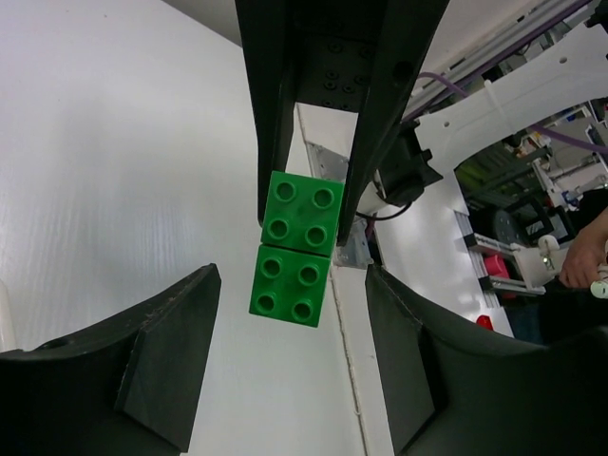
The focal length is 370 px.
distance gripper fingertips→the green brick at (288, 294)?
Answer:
About 1.2 cm
